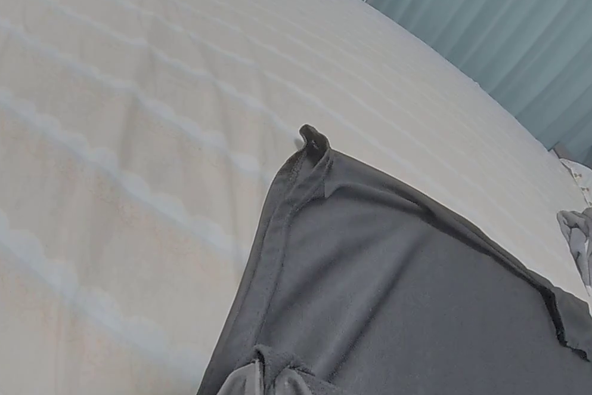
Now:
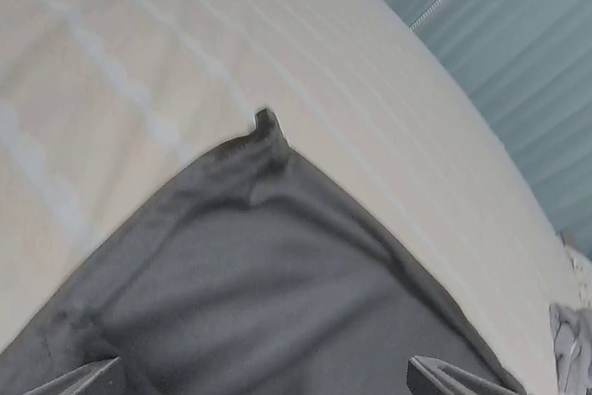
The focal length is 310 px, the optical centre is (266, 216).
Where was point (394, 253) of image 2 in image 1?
[424, 205]
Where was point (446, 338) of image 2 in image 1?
[478, 257]
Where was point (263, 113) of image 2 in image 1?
[304, 129]
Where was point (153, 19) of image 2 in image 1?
[191, 75]
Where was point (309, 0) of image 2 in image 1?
[282, 12]
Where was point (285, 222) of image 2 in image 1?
[348, 204]
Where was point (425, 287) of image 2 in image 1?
[452, 224]
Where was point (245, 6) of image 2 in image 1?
[243, 39]
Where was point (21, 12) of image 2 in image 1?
[92, 96]
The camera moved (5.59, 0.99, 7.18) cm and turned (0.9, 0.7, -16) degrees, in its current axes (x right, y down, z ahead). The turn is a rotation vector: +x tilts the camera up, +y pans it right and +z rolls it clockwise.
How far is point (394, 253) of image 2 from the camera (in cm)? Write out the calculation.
Same point in image 1: (424, 205)
Lens distortion: too large to triangulate
Depth by eye ≈ 22.4 cm
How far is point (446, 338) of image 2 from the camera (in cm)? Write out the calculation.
Same point in image 1: (478, 257)
Lens distortion: too large to triangulate
Depth by eye ≈ 23.7 cm
